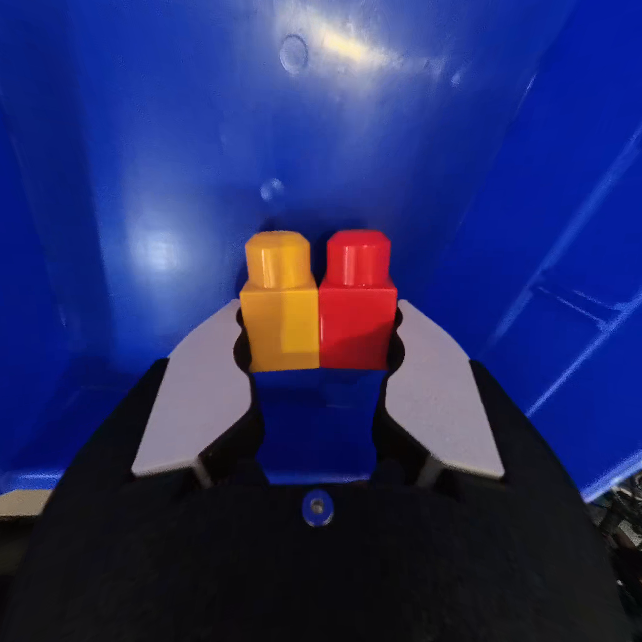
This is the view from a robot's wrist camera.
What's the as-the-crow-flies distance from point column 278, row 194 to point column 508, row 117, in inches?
Roughly 4.0in.

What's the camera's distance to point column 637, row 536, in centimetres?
Roughly 210.7cm.

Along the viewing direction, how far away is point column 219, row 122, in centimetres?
Roughly 10.2cm.

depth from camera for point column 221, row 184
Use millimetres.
Roughly 113mm.

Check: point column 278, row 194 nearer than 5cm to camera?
No.

